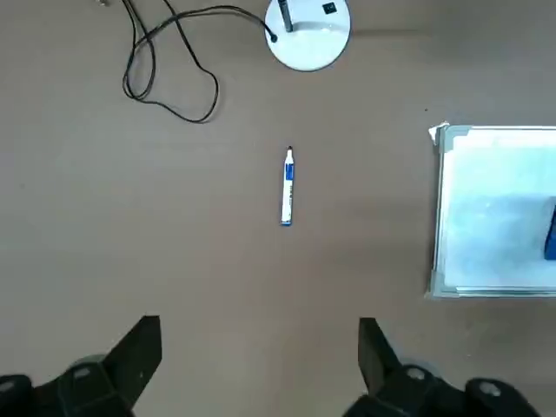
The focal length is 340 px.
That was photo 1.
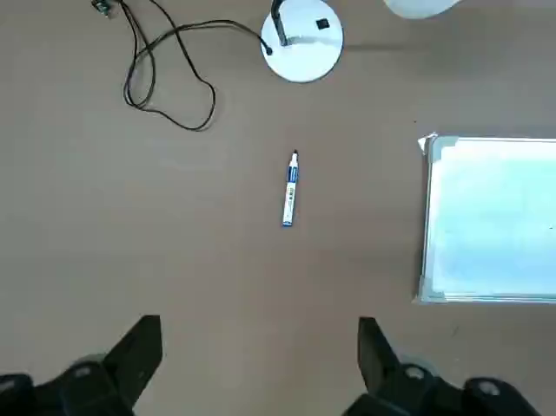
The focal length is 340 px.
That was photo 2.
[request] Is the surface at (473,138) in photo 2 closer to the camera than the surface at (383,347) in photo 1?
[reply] Nope
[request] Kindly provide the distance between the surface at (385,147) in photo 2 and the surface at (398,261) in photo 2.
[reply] Roughly 20.9 cm
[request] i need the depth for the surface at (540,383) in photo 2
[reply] Roughly 63.0 cm
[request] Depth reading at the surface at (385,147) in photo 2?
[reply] Roughly 59.4 cm
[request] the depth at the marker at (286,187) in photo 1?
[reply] Roughly 58.2 cm
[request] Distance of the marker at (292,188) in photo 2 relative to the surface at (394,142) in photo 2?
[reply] Roughly 19.8 cm
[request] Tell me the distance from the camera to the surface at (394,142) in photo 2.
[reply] Roughly 59.2 cm
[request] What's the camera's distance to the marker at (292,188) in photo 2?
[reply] Roughly 59.8 cm
